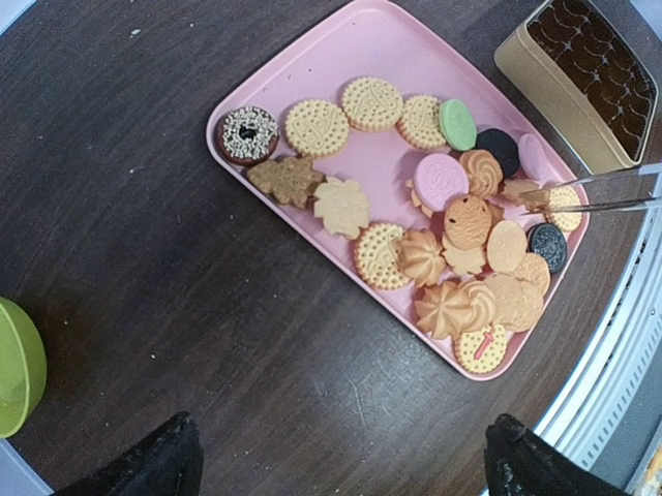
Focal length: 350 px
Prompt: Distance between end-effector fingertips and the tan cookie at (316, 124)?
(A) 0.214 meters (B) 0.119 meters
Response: (A) 0.214 meters

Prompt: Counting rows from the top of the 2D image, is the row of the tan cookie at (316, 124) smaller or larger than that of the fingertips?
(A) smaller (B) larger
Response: (A) smaller

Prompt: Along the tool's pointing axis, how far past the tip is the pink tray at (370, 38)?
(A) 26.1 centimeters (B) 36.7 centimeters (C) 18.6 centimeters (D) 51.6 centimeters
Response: (A) 26.1 centimeters

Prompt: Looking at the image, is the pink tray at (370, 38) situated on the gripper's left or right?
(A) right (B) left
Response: (A) right

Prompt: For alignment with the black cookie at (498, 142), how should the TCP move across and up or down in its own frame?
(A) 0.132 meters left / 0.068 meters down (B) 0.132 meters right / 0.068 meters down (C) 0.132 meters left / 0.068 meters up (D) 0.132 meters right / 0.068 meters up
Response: (D) 0.132 meters right / 0.068 meters up

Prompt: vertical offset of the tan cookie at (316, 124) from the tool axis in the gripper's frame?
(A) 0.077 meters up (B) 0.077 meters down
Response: (A) 0.077 meters up

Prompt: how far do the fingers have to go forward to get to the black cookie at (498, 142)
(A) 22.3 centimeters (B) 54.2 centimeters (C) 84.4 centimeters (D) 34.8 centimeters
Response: (A) 22.3 centimeters

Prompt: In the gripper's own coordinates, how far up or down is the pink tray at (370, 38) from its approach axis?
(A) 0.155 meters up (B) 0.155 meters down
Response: (A) 0.155 meters up

